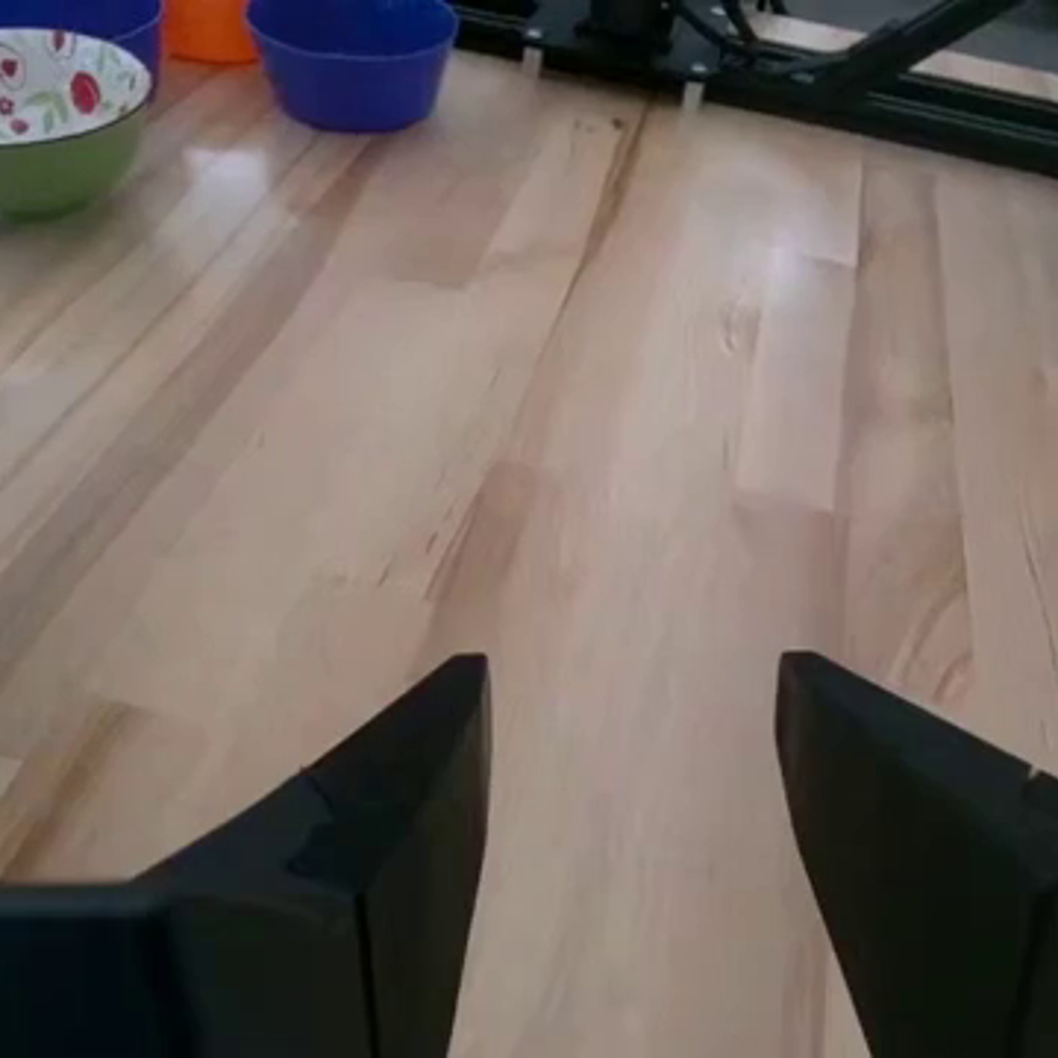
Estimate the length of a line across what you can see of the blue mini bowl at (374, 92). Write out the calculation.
Real span ≈ 9.9 cm
Opposite edges: (265, 66), (445, 66)
Span in the image = 445 - 265 = 180 px
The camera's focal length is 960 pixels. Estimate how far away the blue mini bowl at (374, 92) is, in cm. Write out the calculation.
Depth = focal length × real span / span in the image = 960 × 9.9 / 180 = 52.8 cm
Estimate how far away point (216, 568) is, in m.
0.329
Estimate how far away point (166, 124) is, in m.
0.532
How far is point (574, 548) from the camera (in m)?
0.354
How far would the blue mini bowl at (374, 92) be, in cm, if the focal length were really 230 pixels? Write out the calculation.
Depth = focal length × real span / span in the image = 230 × 9.9 / 180 = 12.7 cm
